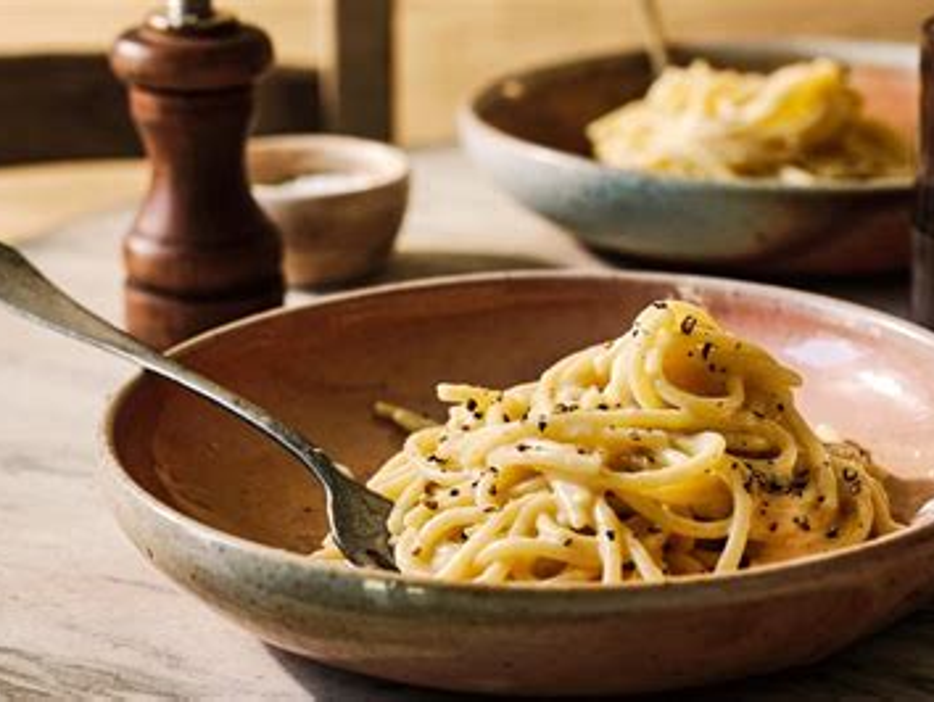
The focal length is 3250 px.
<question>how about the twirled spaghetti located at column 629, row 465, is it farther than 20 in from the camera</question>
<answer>Yes.</answer>
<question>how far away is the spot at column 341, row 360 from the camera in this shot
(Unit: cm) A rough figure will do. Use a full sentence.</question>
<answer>From the viewpoint of this photo, the spot at column 341, row 360 is 91 cm away.</answer>
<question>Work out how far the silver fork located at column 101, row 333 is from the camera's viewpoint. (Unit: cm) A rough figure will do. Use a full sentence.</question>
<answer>The silver fork located at column 101, row 333 has a depth from the camera of 85 cm.</answer>
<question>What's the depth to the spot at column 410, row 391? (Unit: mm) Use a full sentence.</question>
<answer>In camera coordinates, the spot at column 410, row 391 has a depth of 920 mm.</answer>
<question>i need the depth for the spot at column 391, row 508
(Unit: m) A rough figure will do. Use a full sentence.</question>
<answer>The spot at column 391, row 508 appears at a camera distance of 0.81 m.</answer>
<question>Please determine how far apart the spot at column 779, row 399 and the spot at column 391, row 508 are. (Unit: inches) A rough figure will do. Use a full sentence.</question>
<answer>The actual distance between the spot at column 779, row 399 and the spot at column 391, row 508 is close to 4 in.</answer>
